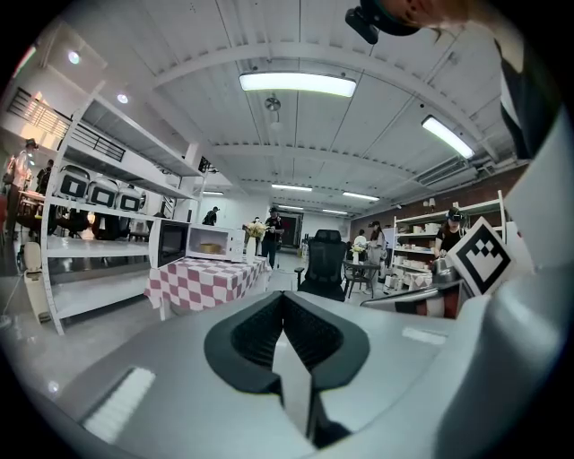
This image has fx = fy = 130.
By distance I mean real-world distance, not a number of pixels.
Measured point to point, the point at column 381, row 281 and the point at column 292, row 155 are 4.0 meters apart.
The range from the camera to the point at column 325, row 231 is 1.8 meters.
The point at column 161, row 273 appears at a camera distance of 0.7 meters.
Of the point at column 292, row 155 and the point at column 314, row 212, nearest the camera position is the point at column 292, row 155.
In camera coordinates, the point at column 362, row 223 has a depth of 4.8 meters.
